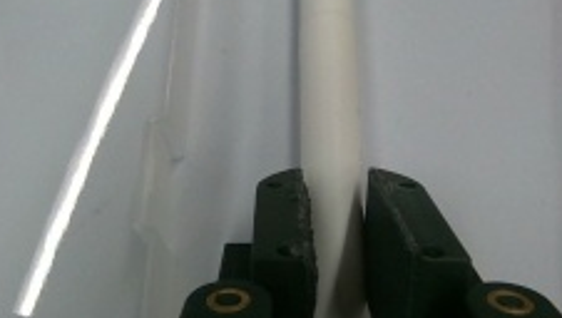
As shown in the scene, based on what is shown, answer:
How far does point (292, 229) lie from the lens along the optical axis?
0.259 feet

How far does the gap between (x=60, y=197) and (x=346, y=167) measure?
0.216 ft

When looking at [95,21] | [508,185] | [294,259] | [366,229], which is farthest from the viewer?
[95,21]

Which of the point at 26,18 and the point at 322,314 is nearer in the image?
the point at 322,314

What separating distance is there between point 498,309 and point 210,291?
3.7cm

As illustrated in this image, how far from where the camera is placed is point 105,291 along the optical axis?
11.2 centimetres

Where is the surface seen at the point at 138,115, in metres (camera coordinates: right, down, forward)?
(-0.034, -0.010, 0.128)

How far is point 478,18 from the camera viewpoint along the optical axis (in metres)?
0.14

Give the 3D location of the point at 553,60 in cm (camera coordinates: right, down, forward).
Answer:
(6.5, -2.3, 12.9)

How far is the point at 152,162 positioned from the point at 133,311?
0.03 m

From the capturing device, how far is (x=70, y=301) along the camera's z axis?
11.1 centimetres

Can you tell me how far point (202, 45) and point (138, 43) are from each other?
1.6 cm

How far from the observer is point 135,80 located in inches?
5.19

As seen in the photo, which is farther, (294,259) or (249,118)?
(249,118)

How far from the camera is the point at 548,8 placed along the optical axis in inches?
5.31

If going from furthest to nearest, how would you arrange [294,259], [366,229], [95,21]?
[95,21] → [366,229] → [294,259]

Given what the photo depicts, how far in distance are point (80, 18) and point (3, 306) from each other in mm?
73

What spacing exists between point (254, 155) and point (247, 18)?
38 mm

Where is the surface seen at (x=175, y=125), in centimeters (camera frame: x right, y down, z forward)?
(-2.4, -0.8, 12.6)

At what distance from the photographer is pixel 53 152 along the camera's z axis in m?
0.12

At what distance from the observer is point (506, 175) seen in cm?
11.8

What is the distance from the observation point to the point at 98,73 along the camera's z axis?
13.3 cm

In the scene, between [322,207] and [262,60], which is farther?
[262,60]
